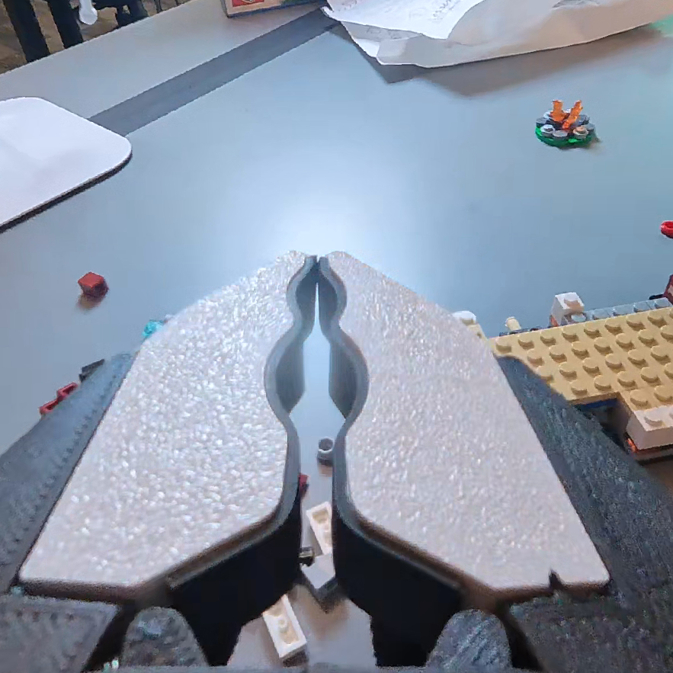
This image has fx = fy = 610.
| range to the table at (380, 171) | 34.6 centimetres |
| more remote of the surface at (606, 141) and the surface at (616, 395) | The surface at (606, 141) |
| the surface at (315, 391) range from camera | 23.7 centimetres |
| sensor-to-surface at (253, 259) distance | 29.7 centimetres |
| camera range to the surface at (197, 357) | 9.5 centimetres |
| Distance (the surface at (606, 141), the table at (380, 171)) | 13.0 centimetres |
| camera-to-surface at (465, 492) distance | 7.6 centimetres |
